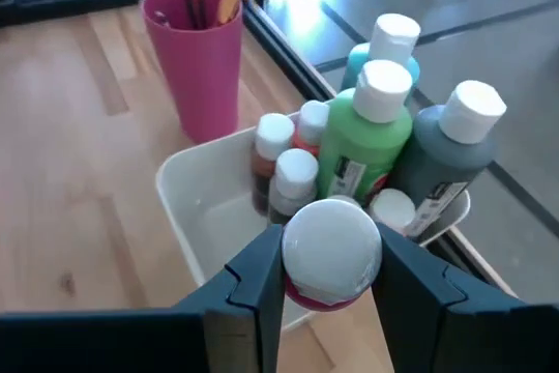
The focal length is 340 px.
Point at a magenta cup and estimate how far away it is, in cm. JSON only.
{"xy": [198, 53], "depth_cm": 25.9}
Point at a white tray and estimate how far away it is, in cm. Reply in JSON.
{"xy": [203, 175], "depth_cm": 26.5}
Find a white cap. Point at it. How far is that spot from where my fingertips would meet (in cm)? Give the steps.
Where the fingertips would meet: pixel (334, 241), depth ≈ 10.9 cm
White cap: pixel (474, 109), depth ≈ 16.9 cm
Forward = object depth - fingertip depth = 16.9 - 10.9 = 6.0 cm
Right of the fingertips ≈ 7.7 cm
Down from the fingertips ≈ -5.6 cm
Distance = √(forward² + right² + down²) = √(6.0² + 7.7² + (-5.6)²) = 11.3 cm
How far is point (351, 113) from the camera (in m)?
0.19
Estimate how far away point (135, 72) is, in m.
0.40
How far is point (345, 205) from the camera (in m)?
0.09
